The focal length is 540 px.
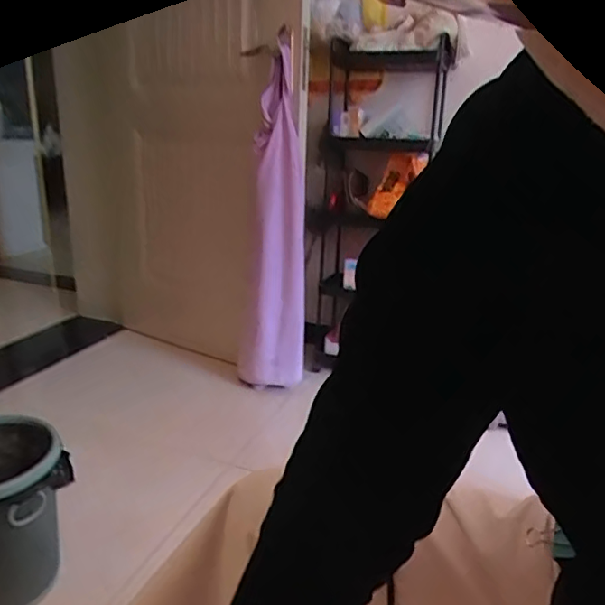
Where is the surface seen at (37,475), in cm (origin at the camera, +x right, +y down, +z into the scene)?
(-42.1, 27.5, 85.9)

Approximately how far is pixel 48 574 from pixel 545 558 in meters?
0.864

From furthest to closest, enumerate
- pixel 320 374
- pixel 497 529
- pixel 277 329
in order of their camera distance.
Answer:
pixel 320 374, pixel 277 329, pixel 497 529

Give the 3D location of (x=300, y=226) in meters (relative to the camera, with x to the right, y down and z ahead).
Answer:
(-0.006, -0.216, 1.535)

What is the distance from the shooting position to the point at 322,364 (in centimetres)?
180.6

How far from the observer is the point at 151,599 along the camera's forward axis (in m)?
0.567

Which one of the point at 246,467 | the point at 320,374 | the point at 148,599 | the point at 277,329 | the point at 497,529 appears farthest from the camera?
the point at 320,374

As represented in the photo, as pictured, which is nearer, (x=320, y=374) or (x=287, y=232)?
(x=287, y=232)

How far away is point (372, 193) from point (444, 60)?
0.405 m

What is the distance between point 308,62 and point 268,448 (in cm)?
105.1

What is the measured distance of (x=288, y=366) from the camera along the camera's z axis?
1.653 m

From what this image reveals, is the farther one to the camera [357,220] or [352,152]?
[357,220]

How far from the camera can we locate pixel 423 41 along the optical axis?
1458 mm

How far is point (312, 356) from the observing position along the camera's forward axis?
179.4 cm

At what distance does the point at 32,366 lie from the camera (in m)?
2.191

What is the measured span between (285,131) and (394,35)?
40.6 cm

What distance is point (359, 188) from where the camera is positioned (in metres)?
1.610

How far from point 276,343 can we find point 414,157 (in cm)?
68.0

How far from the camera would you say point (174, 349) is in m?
2.420

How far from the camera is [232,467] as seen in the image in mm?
1381

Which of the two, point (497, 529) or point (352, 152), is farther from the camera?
point (352, 152)

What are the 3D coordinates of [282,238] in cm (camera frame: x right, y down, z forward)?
(-5.5, -17.4, 147.8)

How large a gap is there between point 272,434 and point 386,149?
88.4 cm
